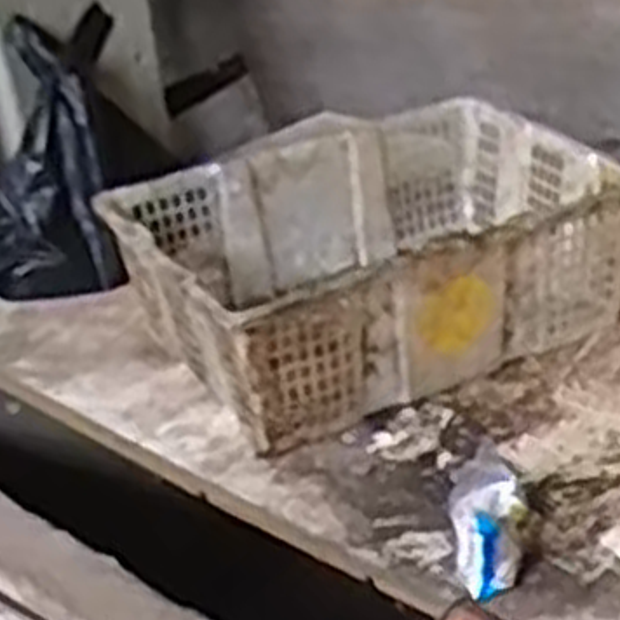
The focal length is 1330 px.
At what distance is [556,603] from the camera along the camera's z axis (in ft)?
3.313

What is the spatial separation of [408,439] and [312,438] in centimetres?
9.1

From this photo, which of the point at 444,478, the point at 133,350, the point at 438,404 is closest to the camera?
the point at 444,478

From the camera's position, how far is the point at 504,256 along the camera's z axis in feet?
4.184

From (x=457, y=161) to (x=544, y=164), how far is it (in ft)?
0.530

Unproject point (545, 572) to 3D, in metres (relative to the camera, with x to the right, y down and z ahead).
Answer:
(0.189, 0.210, 1.044)

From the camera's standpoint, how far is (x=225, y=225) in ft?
4.889

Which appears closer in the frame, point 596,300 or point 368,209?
point 596,300

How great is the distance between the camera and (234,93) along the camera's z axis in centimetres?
219.6

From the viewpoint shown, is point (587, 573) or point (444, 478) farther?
point (444, 478)

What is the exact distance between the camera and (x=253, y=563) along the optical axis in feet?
5.420

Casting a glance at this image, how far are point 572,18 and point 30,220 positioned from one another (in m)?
0.703

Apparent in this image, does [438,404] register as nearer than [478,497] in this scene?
No

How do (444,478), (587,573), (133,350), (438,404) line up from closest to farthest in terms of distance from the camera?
(587,573) < (444,478) < (438,404) < (133,350)

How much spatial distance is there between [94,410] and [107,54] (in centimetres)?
53.0

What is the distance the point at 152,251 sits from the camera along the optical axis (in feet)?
4.182

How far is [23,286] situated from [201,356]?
333 millimetres

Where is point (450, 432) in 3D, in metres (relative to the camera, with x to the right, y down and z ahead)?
(0.132, 0.116, 1.249)

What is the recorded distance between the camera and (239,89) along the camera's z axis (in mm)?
2214

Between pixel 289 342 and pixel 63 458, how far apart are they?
52.3 centimetres

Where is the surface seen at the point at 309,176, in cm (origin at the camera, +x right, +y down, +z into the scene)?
(0.0, -14.8, 151.4)

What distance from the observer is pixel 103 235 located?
156.3 cm

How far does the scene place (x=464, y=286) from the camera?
1.260 metres
